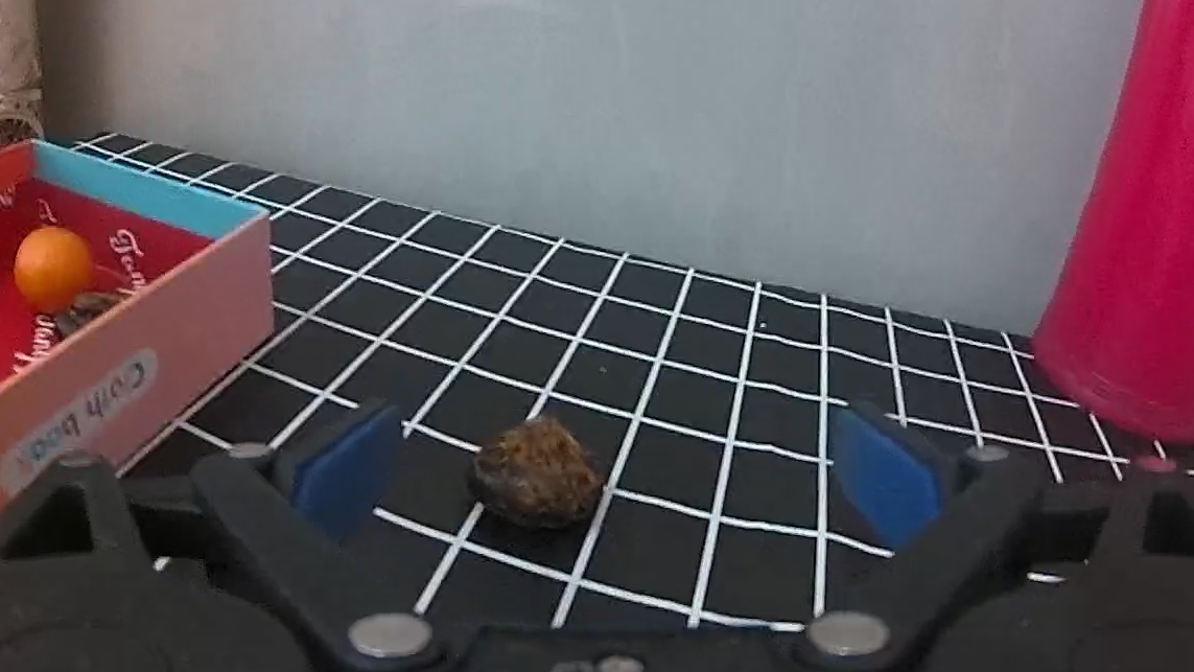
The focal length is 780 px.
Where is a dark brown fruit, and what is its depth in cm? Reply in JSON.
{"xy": [534, 472], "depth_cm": 24.2}
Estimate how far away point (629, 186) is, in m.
0.49
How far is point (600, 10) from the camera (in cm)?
45.5
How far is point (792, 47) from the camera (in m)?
0.44
